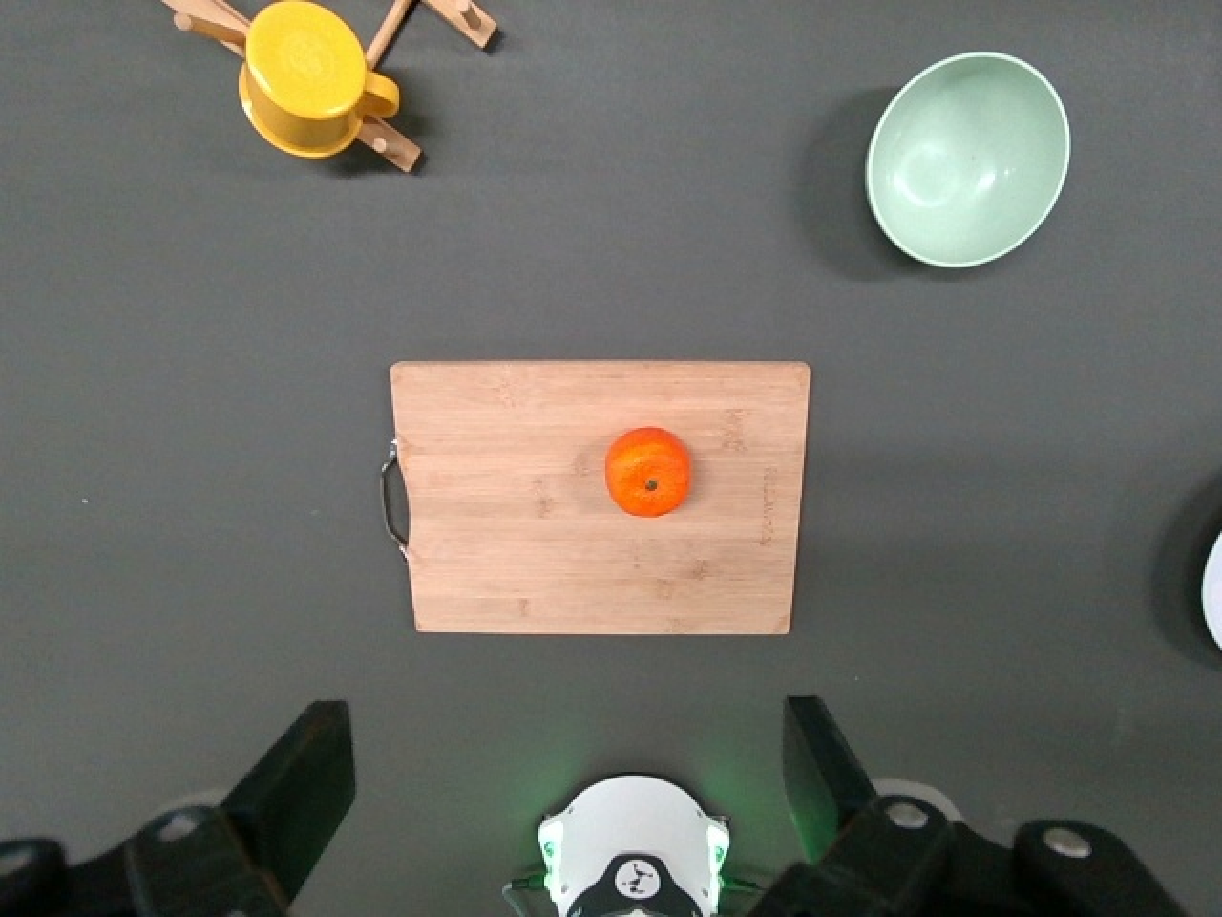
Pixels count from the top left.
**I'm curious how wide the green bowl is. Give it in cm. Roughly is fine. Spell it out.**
thirteen centimetres

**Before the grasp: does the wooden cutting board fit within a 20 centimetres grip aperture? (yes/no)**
no

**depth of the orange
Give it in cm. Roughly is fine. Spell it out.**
fifty-four centimetres

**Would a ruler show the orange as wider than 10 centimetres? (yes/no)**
no

